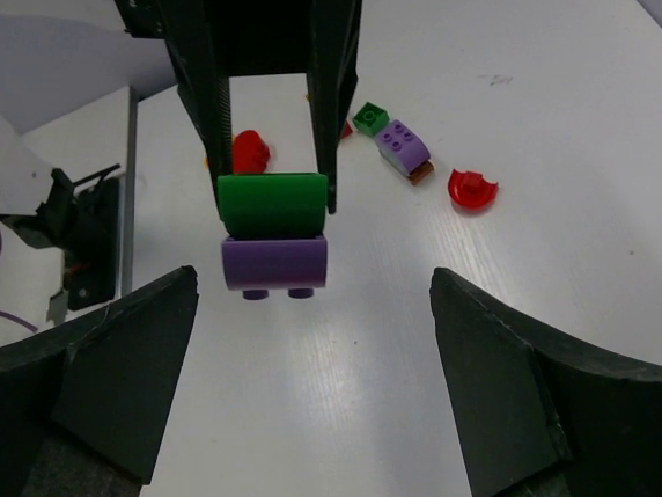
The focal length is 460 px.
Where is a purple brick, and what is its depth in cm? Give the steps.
Location: (397, 141)
Edges: (384, 130), (418, 164)
Size in pixels = sqrt((418 - 384)^2 + (164 - 130)^2) = 48 px
Actual size ≈ 5.4 cm
Depth = focal length * actual size / size in pixels = 460 * 5.4 / 48 = 51.8 cm
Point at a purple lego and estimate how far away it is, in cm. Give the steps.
Location: (258, 265)
Edges: (224, 269), (325, 267)
Size in pixels = sqrt((325 - 224)^2 + (269 - 267)^2) = 101 px
Actual size ≈ 3.1 cm
Depth = focal length * actual size / size in pixels = 460 * 3.1 / 101 = 14.1 cm
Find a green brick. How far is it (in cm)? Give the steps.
Location: (372, 118)
Edges: (359, 130), (381, 109)
Size in pixels = sqrt((381 - 359)^2 + (130 - 109)^2) = 30 px
Actual size ≈ 3.7 cm
Depth = focal length * actual size / size in pixels = 460 * 3.7 / 30 = 56.7 cm
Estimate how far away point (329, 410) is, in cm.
44.0
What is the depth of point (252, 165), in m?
0.59
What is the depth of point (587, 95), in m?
0.49
